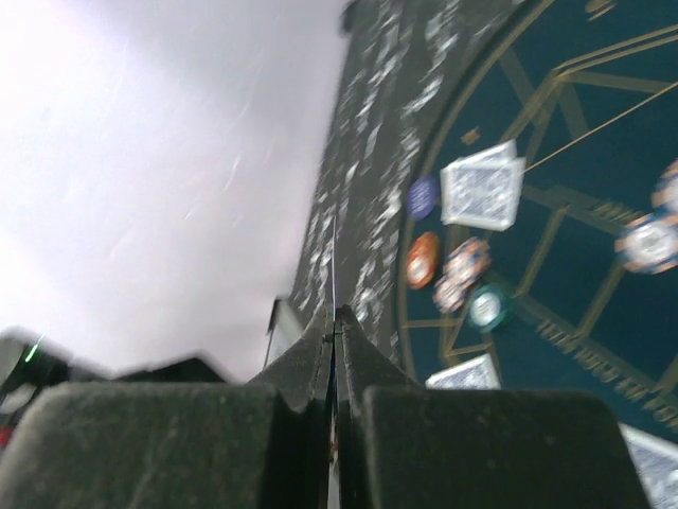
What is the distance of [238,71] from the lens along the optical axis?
0.671 m

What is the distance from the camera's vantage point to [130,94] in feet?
2.051

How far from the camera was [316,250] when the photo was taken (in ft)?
2.491

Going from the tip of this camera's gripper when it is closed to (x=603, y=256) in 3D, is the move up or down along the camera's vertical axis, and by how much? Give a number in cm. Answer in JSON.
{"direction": "up", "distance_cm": 2.2}

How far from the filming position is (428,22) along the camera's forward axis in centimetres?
50.5

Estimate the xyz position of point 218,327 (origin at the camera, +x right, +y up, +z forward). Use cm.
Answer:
(-25.9, -14.7, 89.1)

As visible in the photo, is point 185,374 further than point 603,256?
Yes

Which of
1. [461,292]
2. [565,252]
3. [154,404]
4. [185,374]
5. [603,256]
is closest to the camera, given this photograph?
[154,404]

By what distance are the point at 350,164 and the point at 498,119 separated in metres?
0.293

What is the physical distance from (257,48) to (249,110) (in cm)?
9.9

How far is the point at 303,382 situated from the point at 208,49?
0.687 metres

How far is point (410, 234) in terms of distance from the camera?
0.520 meters

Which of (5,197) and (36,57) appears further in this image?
(5,197)

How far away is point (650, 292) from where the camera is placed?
0.287 m

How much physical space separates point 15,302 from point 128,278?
0.177 meters

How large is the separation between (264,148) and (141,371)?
49.6 centimetres

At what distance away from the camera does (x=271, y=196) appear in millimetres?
798

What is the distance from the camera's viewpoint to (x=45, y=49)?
0.560 metres

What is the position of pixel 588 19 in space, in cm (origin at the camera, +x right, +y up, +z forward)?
(20.0, 19.2, 33.0)

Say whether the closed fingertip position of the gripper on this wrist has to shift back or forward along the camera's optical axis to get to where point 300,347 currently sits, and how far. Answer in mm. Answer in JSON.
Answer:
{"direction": "back", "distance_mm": 48}

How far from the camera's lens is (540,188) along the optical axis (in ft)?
1.191

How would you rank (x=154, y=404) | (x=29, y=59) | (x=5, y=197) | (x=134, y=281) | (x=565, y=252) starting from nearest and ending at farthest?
(x=154, y=404) < (x=565, y=252) < (x=29, y=59) < (x=5, y=197) < (x=134, y=281)

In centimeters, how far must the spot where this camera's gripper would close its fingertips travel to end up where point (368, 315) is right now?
45.9

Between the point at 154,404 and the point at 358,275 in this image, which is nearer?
the point at 154,404

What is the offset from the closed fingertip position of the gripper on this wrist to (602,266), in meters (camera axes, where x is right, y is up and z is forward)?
(0.203, 0.014, 0.167)

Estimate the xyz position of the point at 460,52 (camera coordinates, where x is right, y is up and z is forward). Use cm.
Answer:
(13.4, 22.8, 45.7)

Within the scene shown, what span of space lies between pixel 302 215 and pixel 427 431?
2.615ft
